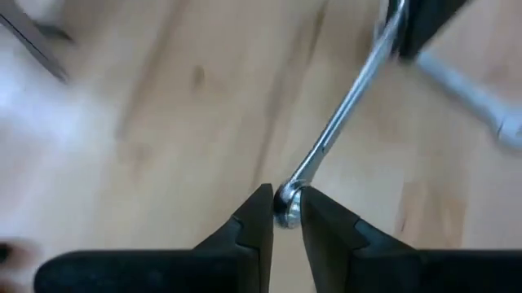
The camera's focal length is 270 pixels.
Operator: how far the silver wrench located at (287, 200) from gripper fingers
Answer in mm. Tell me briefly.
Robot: Close to 4 millimetres.
